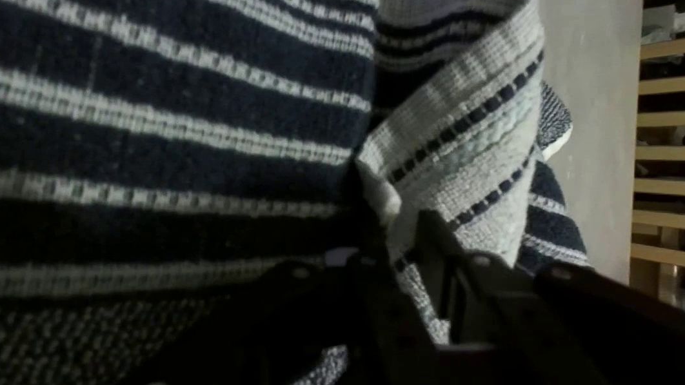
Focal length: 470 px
### Is the surface at (591, 198) more distant from the camera than 74 cm? Reply YES or NO.
NO

### closer one? the surface at (519, 24) / the surface at (206, 69)
Answer in a sentence.
The nearer one is the surface at (206, 69).

### Which one is farther, camera-wise: the surface at (63, 323) or the surface at (564, 256)? Answer in a sentence.
I'd go with the surface at (564, 256).

### How far does the camera sit from the surface at (631, 302)? Tell me briefly.
Around 11.2 cm.

### Need depth of the surface at (516, 322) from the camera. Tell me briefly.
Looks like 9.7 cm.

### Compute the norm of the vector from the surface at (63, 323) to the surface at (519, 24). Answer in a sentence.
The distance is about 15.7 cm.

### In three-dimensional space, how far apart are the surface at (631, 302) and the surface at (564, 256)? Tell me briefly.
11.7 cm

